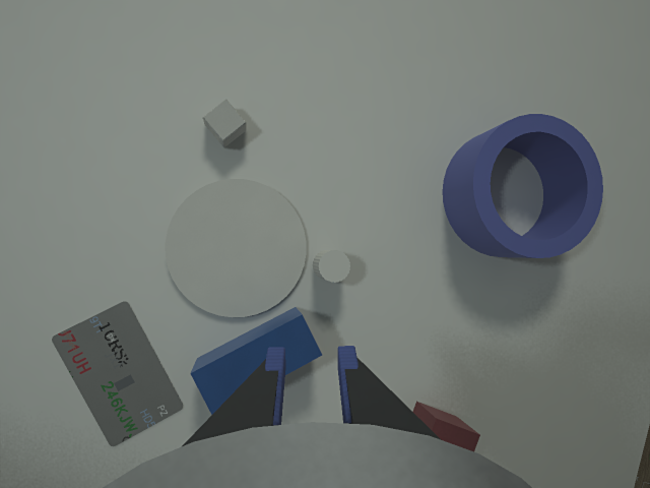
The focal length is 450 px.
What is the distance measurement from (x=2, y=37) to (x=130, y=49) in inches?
3.16

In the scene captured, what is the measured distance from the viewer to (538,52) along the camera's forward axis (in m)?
0.368

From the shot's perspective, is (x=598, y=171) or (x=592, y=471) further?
(x=592, y=471)

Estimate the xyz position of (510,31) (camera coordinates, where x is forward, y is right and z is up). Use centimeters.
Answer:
(36.3, 15.1, 17.3)

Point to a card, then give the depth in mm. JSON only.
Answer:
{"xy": [118, 373], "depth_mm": 306}

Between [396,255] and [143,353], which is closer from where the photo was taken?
[143,353]

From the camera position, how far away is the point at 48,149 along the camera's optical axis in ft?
0.988

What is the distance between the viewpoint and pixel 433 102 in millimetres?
350

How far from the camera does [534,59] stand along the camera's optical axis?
367 mm

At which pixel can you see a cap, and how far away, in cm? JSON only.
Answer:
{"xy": [331, 265], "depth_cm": 30.6}

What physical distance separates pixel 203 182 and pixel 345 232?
110 mm

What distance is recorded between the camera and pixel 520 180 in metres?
0.363

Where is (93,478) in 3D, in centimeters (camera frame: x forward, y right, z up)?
(30.3, -15.7, -15.9)

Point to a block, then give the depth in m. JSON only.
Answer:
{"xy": [249, 353], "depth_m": 0.283}

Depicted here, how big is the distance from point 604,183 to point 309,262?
0.854 ft

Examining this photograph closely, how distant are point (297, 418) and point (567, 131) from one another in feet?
0.930

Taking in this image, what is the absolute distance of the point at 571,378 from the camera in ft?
1.210

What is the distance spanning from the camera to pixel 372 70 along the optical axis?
0.342 meters

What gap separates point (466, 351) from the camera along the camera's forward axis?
353 millimetres

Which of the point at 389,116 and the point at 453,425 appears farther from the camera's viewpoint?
the point at 389,116
